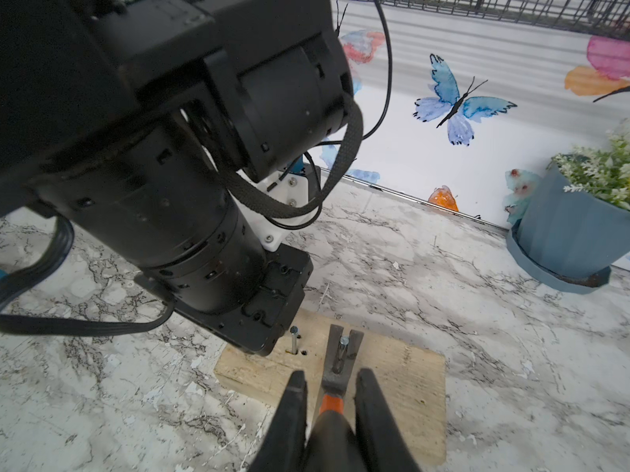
- dist the surface at (110, 234) to the block at (402, 380)?
- Roughly 238 mm.
- dist the surface at (598, 166) to the surface at (522, 160)?
- Roughly 112 mm.
- dist the surface at (608, 59) to the surface at (614, 452)?
- Roughly 403 mm.
- dist the surface at (126, 201) to the surface at (30, 347)?
- Roughly 317 mm.
- what is distance of the surface at (614, 452) to the camera
- Roughly 237 mm.
